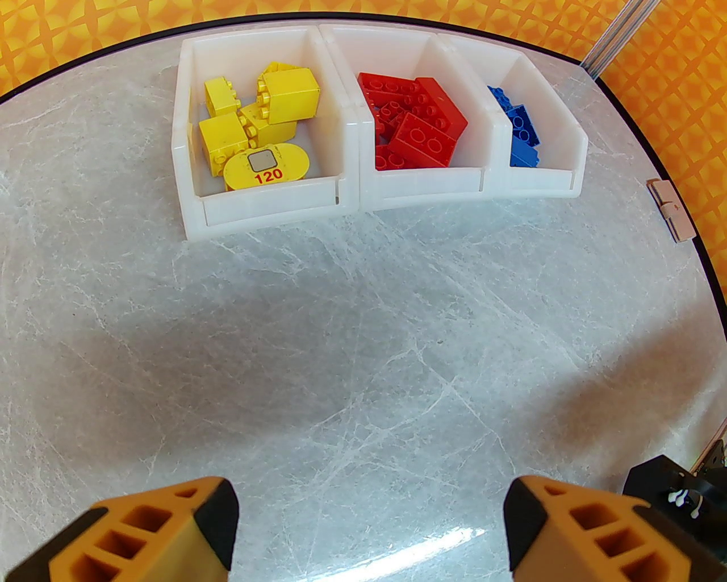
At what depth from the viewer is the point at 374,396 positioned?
0.25 m

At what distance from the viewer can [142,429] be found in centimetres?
20.9

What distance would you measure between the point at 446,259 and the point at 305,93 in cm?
17.0

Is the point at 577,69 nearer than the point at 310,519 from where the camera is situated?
No

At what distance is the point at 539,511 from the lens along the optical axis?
0.07 meters

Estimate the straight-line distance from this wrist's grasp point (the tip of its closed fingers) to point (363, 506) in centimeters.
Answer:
15.8

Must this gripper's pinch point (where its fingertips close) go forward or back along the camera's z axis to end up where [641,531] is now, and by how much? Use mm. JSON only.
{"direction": "back", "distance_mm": 41}

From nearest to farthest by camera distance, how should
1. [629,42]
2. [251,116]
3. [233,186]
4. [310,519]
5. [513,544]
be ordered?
[513,544] < [310,519] < [233,186] < [251,116] < [629,42]

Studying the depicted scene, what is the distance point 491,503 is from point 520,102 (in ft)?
1.33

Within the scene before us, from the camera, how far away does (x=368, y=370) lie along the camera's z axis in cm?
25.6

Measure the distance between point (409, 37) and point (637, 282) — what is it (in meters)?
0.37

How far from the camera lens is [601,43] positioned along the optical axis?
513mm

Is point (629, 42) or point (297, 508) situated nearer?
point (297, 508)

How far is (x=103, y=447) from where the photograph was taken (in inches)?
7.76

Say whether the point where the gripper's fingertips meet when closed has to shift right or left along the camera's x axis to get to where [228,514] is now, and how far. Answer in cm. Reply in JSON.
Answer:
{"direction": "left", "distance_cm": 2.9}

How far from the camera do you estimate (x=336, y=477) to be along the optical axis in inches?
8.97

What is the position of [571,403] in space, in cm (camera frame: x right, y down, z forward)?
(18.0, 8.4, 28.2)

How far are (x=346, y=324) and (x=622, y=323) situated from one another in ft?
0.95

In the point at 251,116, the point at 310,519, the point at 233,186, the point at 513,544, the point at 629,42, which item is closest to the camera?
the point at 513,544

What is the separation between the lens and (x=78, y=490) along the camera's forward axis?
7.08 inches

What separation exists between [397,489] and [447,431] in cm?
5.4

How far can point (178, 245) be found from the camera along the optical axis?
25.6 centimetres

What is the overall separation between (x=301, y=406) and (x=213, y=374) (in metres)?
0.06

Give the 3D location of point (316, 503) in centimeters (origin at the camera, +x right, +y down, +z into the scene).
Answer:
(-2.9, 12.6, 21.9)

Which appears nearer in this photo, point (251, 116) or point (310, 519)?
point (310, 519)

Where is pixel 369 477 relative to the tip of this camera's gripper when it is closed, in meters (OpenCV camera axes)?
(0.011, 0.067, 0.140)

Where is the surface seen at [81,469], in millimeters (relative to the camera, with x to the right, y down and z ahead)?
(-193, 113, 186)
